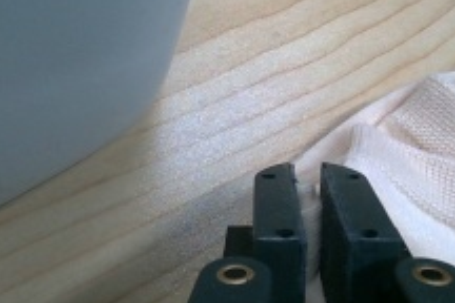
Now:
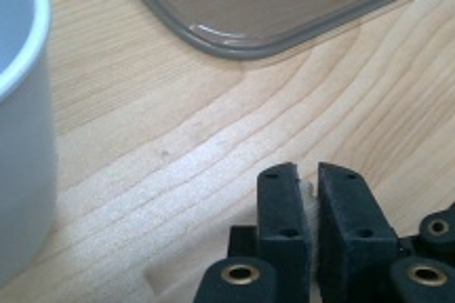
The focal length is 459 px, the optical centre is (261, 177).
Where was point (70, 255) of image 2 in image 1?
[177, 126]
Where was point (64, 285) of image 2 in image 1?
[171, 157]
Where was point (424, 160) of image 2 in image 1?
out of view
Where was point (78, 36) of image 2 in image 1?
out of view
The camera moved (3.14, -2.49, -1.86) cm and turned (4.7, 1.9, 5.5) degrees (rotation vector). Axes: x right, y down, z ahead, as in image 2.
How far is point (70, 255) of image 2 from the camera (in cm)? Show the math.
In image 1: (177, 126)
Lens distortion: small
Corrected for the turn = (177, 126) rotated by (-4.7, -1.9, -5.5) degrees = (159, 173)
Shift in x = 159 - 70 = 89 px
Pixels from centre = 159 - 261 = -102 px
Depth = (focal length × move right - pixels from centre × move ahead) / shift = (459 × 3.14 - (-102) × (-1.86)) / 89 = (1441.26 - 189.72) / 89 = 1251.54 / 89 = 14.1 cm
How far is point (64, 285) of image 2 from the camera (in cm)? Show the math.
In image 1: (171, 157)
Lens distortion: small
Corrected for the turn = (171, 157) rotated by (-4.7, -1.9, -5.5) degrees = (155, 204)
Shift in x = 155 - 64 = 91 px
Pixels from centre = 155 - 261 = -106 px
Depth = (focal length × move right - pixels from centre × move ahead) / shift = (459 × 3.14 - (-106) × (-1.86)) / 91 = (1441.26 - 197.16) / 91 = 1244.1 / 91 = 13.7 cm
